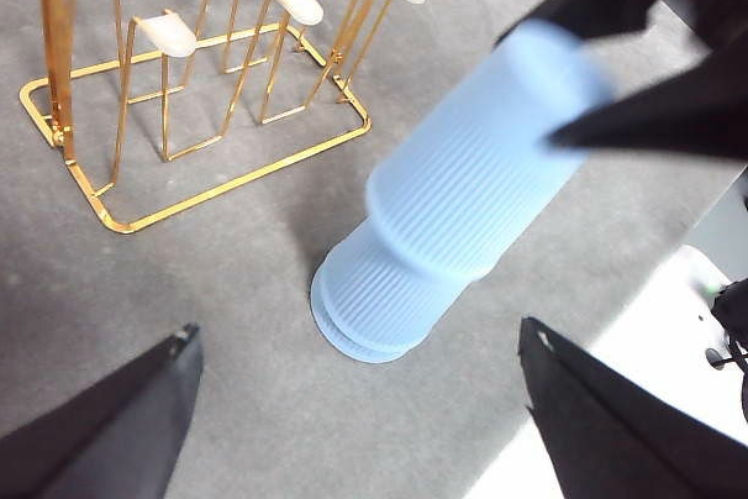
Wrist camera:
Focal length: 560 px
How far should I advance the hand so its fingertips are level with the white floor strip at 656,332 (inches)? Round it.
Roughly 12 inches.
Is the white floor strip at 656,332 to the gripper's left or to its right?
Easy: right.
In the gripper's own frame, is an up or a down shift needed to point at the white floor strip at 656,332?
It's down in the gripper's frame.
